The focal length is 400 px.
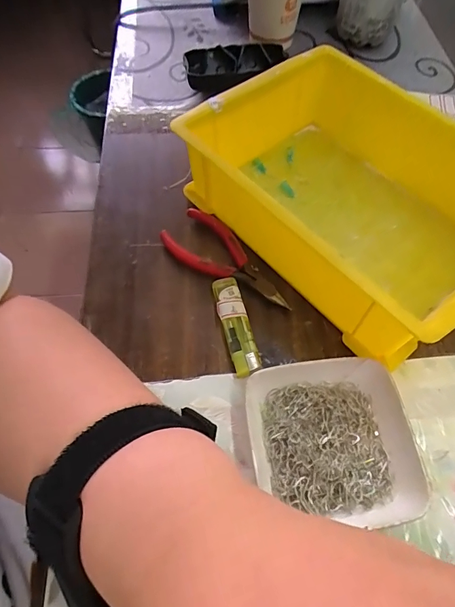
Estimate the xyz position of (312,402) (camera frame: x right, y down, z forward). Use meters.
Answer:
(0.055, 0.065, 0.258)

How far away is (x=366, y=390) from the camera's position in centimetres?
26.8

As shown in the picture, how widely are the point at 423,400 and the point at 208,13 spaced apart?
530 millimetres

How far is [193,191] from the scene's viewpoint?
356 mm

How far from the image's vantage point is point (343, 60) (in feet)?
1.223

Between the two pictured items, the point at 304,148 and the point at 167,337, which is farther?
the point at 304,148

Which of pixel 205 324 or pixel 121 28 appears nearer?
pixel 205 324

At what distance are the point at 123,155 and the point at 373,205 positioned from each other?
0.249m

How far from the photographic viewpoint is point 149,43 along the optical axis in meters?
0.488

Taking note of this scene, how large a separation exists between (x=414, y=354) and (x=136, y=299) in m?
0.213

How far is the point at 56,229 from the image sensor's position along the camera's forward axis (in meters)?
1.356

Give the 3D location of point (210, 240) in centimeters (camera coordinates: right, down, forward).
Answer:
(-1.4, -5.4, 33.9)

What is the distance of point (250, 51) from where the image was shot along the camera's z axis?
0.436 metres

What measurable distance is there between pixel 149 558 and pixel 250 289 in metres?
0.214

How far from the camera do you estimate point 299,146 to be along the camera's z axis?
1.307 ft

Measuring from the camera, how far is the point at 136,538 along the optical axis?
0.409ft

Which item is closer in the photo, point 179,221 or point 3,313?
point 3,313

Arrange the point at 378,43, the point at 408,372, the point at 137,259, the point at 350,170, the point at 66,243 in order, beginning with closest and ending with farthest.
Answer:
the point at 408,372 → the point at 137,259 → the point at 350,170 → the point at 378,43 → the point at 66,243

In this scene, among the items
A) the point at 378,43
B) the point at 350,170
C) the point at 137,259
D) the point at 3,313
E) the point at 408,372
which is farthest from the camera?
the point at 378,43

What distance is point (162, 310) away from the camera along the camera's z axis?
30.5cm

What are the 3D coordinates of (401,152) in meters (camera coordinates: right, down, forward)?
(0.154, -0.134, 0.351)

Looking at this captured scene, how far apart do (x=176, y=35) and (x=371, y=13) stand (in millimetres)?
234

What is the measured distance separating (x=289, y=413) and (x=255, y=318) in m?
0.081
